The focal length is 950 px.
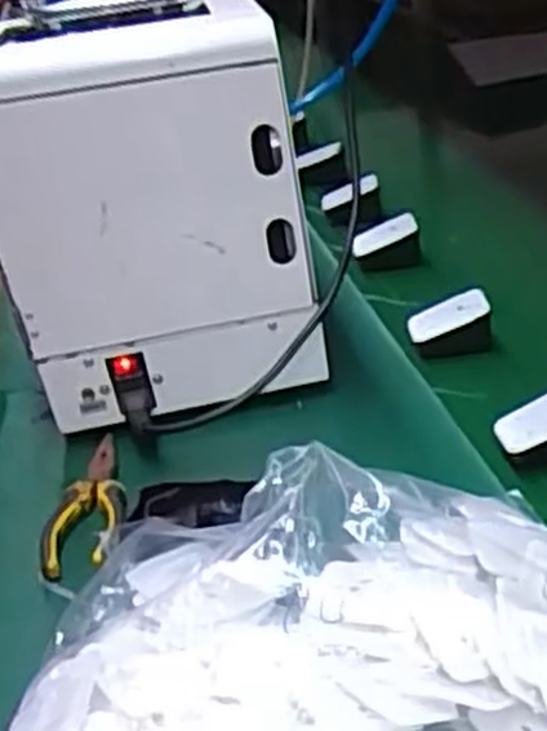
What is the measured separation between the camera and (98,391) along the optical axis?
2.424ft

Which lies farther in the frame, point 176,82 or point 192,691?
point 176,82

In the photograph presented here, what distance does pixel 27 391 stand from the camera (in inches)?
33.45

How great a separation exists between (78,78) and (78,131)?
3.1cm

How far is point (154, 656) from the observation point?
1.529 feet

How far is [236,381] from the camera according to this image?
29.34 inches

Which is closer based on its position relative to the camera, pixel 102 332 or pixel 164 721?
pixel 164 721

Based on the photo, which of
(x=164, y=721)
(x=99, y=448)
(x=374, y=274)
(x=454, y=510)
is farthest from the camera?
(x=374, y=274)

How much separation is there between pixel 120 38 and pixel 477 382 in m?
0.394

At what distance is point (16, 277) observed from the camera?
0.695 m

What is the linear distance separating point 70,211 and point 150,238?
5.5 cm

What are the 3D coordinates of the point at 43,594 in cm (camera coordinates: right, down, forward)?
(-14.3, 14.4, 60.0)

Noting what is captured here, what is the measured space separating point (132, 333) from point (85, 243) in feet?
0.236

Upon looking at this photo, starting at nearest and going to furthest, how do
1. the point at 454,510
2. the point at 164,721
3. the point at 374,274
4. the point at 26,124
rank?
the point at 164,721 → the point at 454,510 → the point at 26,124 → the point at 374,274

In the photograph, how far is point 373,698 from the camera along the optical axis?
1.423 feet

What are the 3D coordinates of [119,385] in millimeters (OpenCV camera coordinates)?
(-114, 17, 741)

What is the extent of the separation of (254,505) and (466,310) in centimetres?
33.7

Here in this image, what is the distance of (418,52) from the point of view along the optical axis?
1.935 metres

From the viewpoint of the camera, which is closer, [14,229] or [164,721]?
[164,721]

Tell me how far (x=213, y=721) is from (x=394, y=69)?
170.1 cm

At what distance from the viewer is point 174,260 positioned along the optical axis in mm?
703

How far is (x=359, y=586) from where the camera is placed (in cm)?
47.6

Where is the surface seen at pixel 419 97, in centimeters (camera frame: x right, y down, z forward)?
(31.3, -55.4, 206.5)
